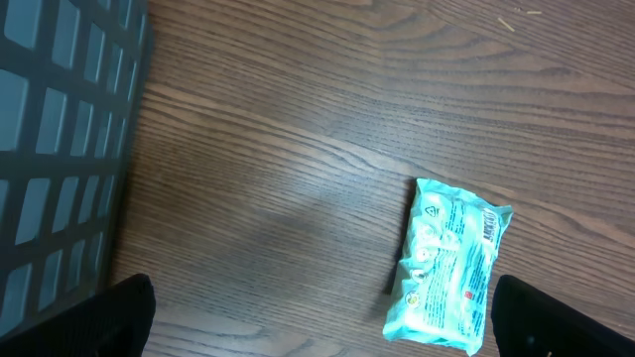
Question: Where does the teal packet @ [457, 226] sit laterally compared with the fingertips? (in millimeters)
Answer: 109 millimeters right

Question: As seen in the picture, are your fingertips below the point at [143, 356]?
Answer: no

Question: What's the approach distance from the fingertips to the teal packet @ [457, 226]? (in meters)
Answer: 0.139 meters

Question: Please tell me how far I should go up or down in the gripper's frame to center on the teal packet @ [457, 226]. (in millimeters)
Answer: 71 millimeters down

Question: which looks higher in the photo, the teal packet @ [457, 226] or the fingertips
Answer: the teal packet @ [457, 226]

